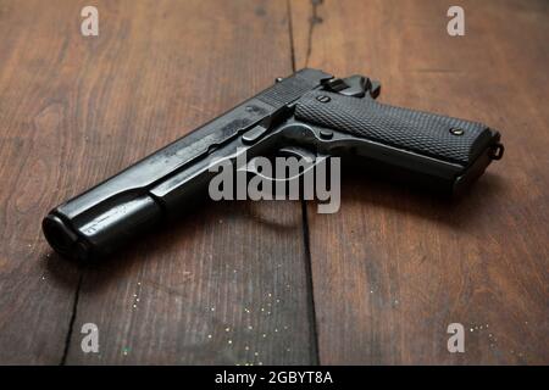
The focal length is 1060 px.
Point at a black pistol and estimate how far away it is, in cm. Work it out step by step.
Location: (262, 134)
Edges: (43, 222), (493, 131)
Apparent size = sqrt((493 - 43)**2 + (222 - 131)**2) = 459 px
Actual size ~ 22.3 cm
Depth = focal length * actual size / apparent size = 1060 * 22.3 / 459 = 51.5 cm
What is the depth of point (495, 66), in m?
0.636
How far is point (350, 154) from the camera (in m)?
0.525
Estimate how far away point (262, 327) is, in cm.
45.9
